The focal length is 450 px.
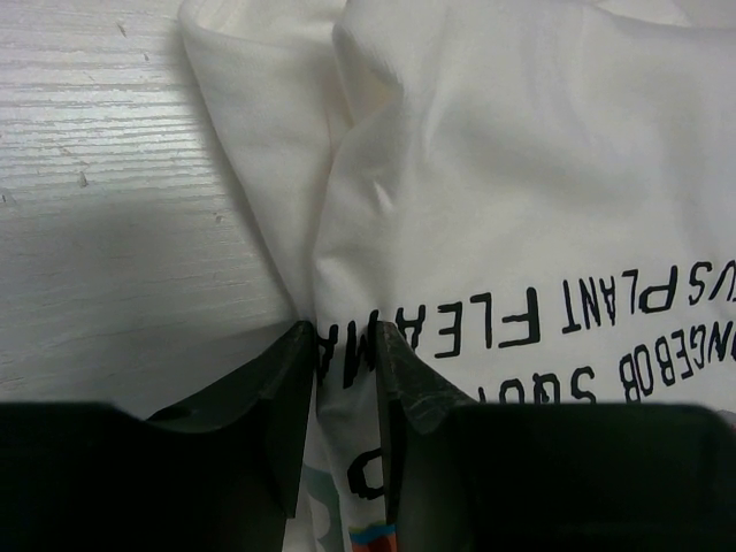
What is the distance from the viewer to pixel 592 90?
0.181m

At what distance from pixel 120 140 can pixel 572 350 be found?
17.5 cm

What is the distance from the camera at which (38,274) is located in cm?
11.6

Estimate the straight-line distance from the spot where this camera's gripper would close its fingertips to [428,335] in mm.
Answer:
31

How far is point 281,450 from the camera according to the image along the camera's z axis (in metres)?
0.095

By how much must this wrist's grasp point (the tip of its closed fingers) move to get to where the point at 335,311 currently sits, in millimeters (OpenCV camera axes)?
(-2, -7, -8)

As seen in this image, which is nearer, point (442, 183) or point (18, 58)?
point (18, 58)

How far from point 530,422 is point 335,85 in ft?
0.421

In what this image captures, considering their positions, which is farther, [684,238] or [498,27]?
[684,238]

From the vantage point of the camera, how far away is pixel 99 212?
12.0 centimetres

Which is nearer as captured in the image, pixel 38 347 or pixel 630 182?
pixel 38 347

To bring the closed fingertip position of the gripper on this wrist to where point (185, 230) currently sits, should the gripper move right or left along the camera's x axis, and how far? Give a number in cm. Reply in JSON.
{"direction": "left", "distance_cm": 4.5}

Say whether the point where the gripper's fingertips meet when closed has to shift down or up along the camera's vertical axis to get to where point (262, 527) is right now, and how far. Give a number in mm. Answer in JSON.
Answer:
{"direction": "down", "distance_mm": 28}

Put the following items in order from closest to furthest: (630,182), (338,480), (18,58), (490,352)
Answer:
(18,58), (338,480), (490,352), (630,182)

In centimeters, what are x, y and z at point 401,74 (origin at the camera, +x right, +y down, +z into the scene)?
(1.3, -6.2, 13.5)

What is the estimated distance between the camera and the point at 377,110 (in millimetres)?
137

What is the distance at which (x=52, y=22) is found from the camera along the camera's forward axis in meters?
0.109

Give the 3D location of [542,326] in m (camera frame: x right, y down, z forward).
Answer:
(0.071, 0.018, 0.176)

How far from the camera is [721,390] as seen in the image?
216mm

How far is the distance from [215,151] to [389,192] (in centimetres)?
5.3

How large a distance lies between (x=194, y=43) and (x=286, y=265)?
6.6 centimetres

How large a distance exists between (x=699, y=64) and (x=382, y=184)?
0.171 meters

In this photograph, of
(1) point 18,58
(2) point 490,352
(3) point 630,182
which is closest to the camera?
(1) point 18,58

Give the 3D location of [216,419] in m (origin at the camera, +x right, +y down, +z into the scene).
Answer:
(-0.022, 0.022, 0.070)

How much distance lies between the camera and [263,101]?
0.131m

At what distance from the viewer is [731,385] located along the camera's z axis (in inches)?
8.61
